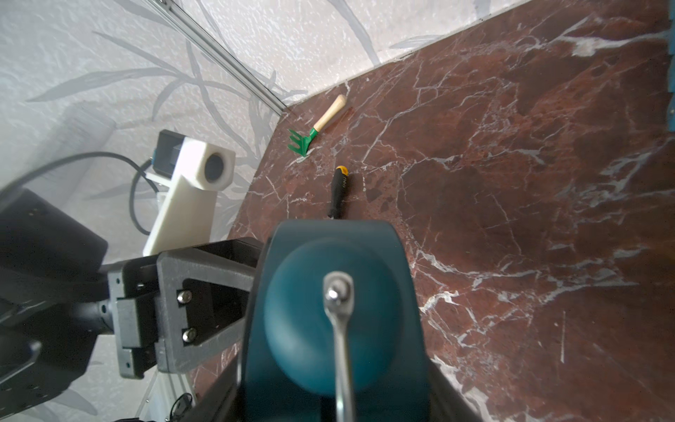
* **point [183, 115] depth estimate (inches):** 25.3
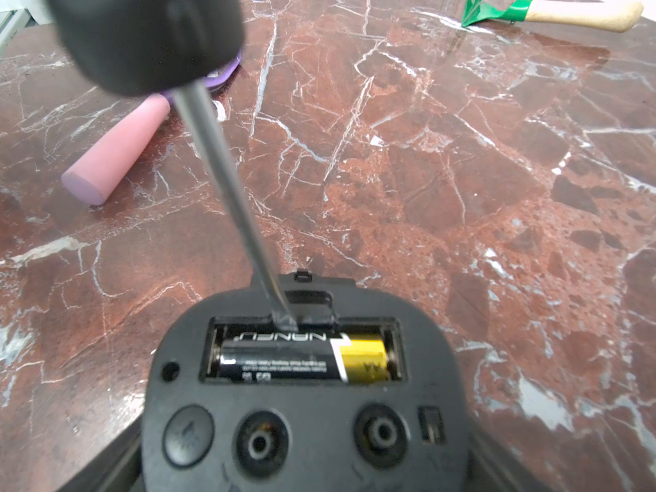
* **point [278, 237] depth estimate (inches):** 6.5
